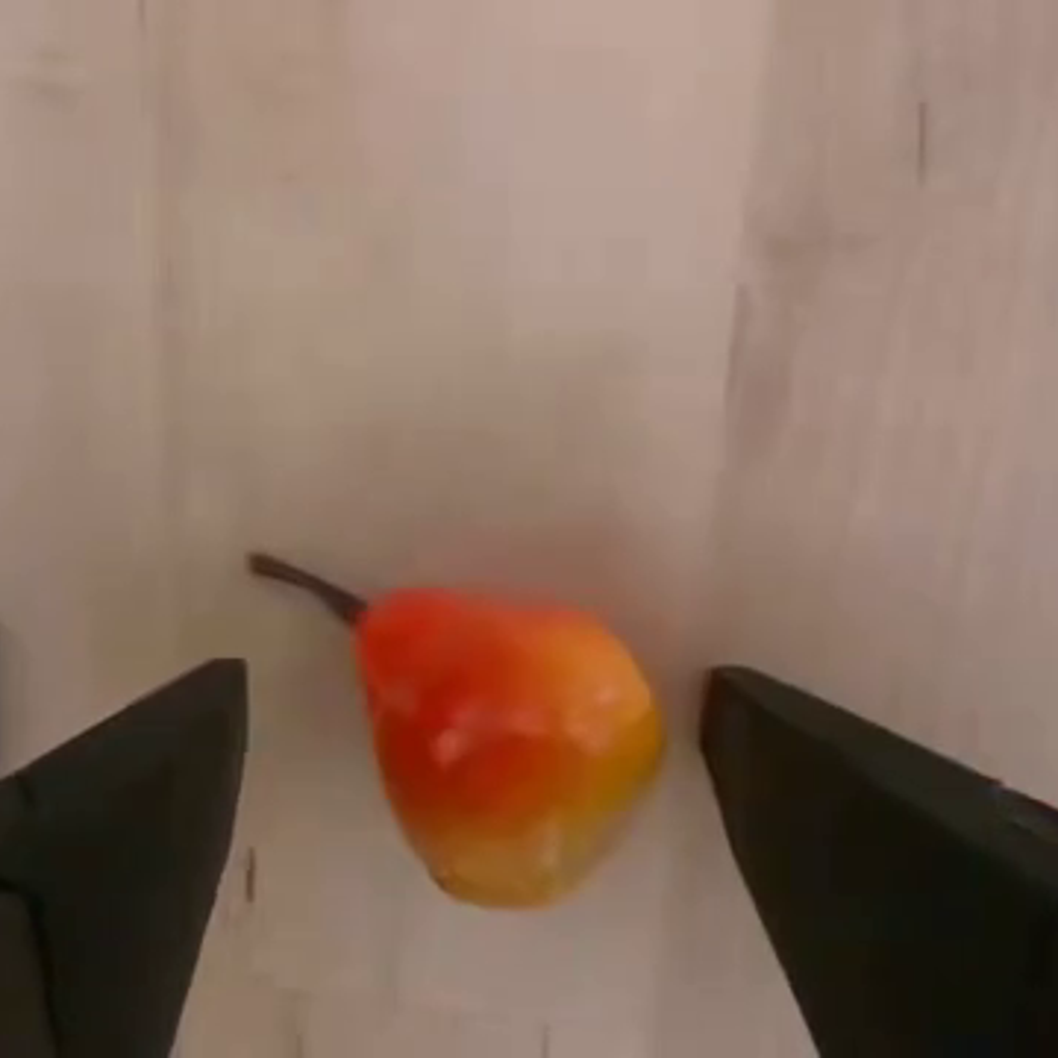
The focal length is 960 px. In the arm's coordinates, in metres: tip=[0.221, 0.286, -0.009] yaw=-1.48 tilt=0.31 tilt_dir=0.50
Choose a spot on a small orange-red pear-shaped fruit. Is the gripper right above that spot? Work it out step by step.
Small orange-red pear-shaped fruit: at (515, 721)
Where the gripper would land: (498, 698)
Gap right in the image ~ 0.002 m
Gap up in the image ~ 0.004 m
Image right, in the arm's axes = (cos(yaw), sin(yaw)) = (cos(-1.48), sin(-1.48)) = (0.091, -0.996)
Image up, in the arm's axes = (-sin(yaw), cos(yaw)) = (0.996, 0.091)
Move = gap right * image right + gap up * image up = 0.002 * (0.091, -0.996) + 0.004 * (0.996, 0.091) = (0.004, -0.002) m
Goal = tip + move = (0.221, 0.286) + (0.004, -0.002) = (0.225, 0.284) m
Length of the move = sqrt(0.004**2 + (-0.002)**2) = 0.004 m
Lined up (within 0.02 m)? 0.004 < 0.02, so yes
